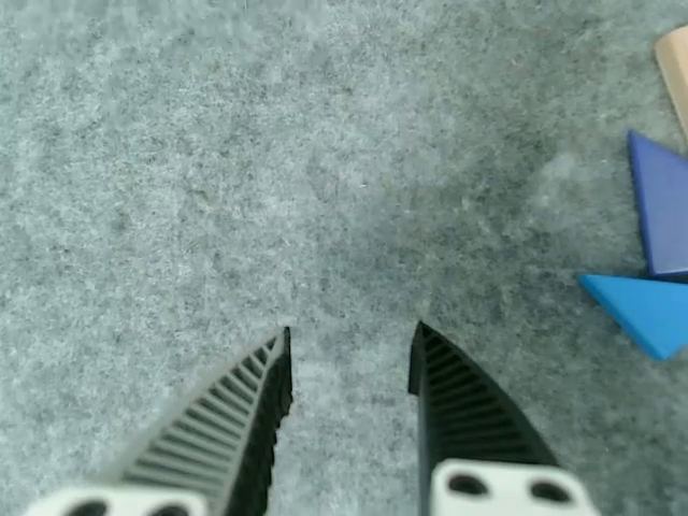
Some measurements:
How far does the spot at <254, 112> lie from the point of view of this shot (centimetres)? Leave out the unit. 15.8
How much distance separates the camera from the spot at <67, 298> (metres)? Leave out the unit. 0.163
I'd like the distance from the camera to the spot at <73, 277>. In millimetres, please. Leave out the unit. 163
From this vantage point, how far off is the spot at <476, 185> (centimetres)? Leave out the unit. 14.9
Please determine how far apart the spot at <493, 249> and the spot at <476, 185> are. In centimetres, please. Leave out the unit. 2.0
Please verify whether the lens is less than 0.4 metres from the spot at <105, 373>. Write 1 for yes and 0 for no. 1
